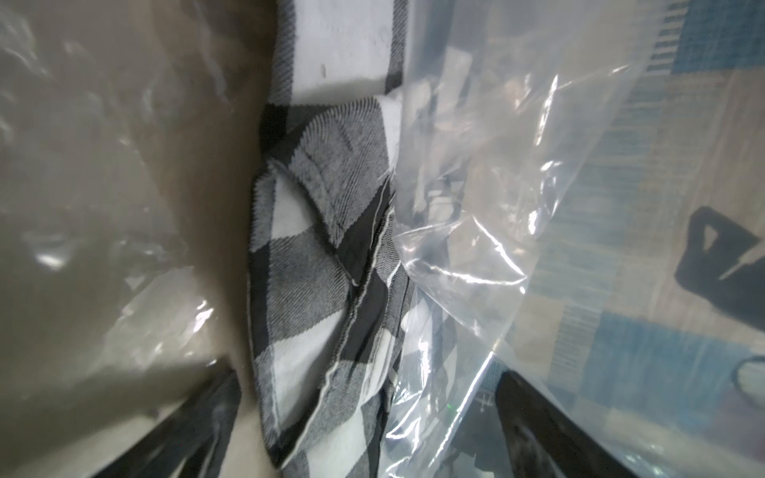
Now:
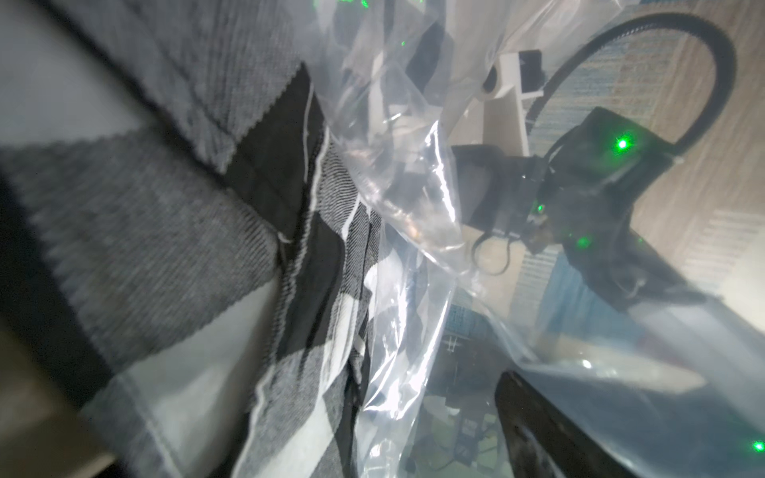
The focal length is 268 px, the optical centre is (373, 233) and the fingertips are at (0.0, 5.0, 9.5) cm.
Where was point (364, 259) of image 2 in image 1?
[402, 305]
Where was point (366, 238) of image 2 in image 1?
[405, 288]
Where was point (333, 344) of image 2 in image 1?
[373, 366]
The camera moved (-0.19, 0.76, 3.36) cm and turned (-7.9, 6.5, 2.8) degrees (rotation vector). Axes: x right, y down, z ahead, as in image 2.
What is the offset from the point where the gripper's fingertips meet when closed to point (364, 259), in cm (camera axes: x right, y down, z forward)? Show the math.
In image 1: (402, 305)
Lens distortion: small, but non-square pixels can throw off triangulation
Estimated depth ≈ 11.8 cm
Right of the camera = (x − centre x) × depth ÷ focal length = (364 − 373) × 11.8 ÷ 268 = -0.4 cm
Down from the camera = (y − centre y) × depth ÷ focal length = (259 − 233) × 11.8 ÷ 268 = 1.1 cm
Offset = (right, down, depth) − fingertips = (-0.4, 1.1, 11.8) − (0.0, 5.0, 9.5) = (-0.4, -3.9, 2.3) cm
Between the fingers? no
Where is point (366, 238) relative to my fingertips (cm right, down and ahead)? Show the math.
In image 1: (405, 288)
Lens distortion: small, but non-square pixels can throw off triangulation
Estimated depth ≈ 11.7 cm
Right of the camera = (x − centre x) × depth ÷ focal length = (366 − 373) × 11.7 ÷ 268 = -0.3 cm
Down from the camera = (y − centre y) × depth ÷ focal length = (238 − 233) × 11.7 ÷ 268 = 0.2 cm
Offset = (right, down, depth) − fingertips = (-0.3, 0.2, 11.7) − (0.0, 5.0, 9.5) = (-0.3, -4.8, 2.2) cm
Between the fingers? no
